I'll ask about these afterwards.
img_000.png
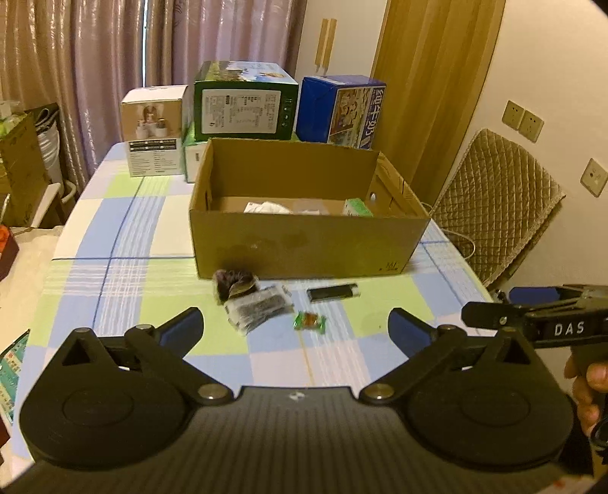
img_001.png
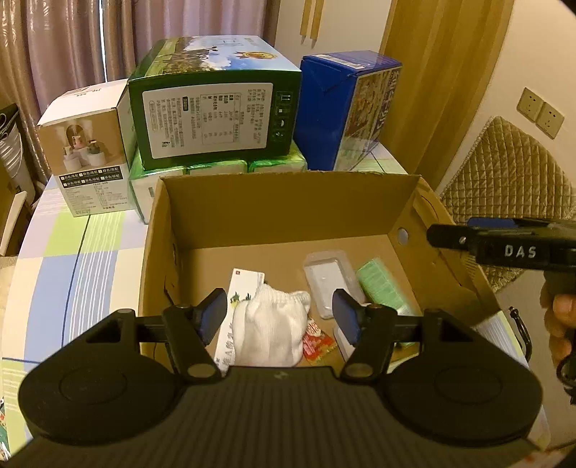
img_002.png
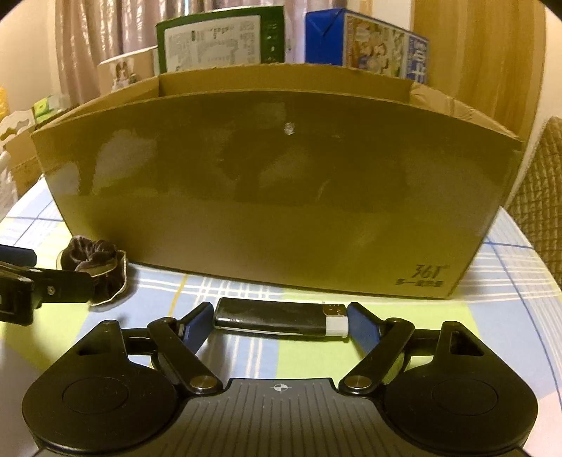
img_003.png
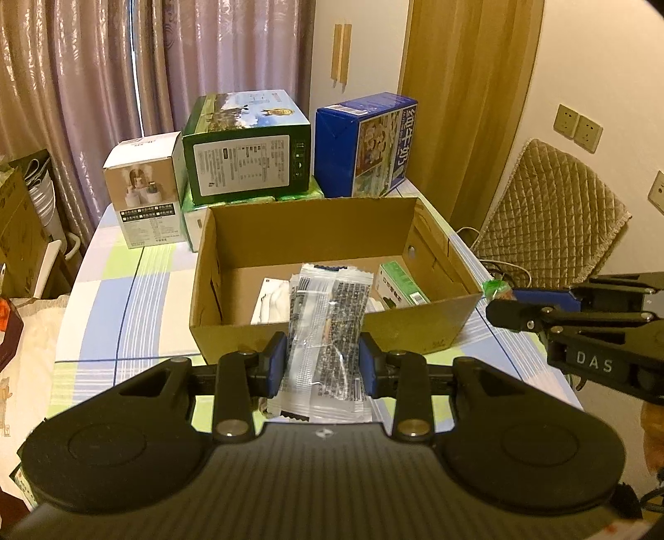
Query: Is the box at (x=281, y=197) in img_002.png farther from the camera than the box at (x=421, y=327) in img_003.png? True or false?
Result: false
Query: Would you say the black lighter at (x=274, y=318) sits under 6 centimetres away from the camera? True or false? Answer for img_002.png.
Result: false
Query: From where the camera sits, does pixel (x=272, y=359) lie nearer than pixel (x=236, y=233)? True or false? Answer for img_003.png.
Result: true
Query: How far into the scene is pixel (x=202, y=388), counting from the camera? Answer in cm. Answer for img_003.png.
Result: approx. 9.3 centimetres
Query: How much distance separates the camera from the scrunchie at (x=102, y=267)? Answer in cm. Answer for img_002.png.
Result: approx. 15.8 centimetres
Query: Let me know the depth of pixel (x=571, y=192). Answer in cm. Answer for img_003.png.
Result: approx. 66.2 centimetres
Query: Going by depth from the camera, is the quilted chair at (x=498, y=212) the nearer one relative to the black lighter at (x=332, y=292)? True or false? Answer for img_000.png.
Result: false
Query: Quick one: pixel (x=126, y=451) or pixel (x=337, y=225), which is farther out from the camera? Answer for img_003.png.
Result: pixel (x=337, y=225)
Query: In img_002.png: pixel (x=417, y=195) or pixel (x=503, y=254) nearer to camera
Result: pixel (x=417, y=195)
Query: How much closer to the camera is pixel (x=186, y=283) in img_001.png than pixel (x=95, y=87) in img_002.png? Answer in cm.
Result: 82.6 centimetres
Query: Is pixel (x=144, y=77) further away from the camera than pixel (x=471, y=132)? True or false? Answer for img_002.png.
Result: true
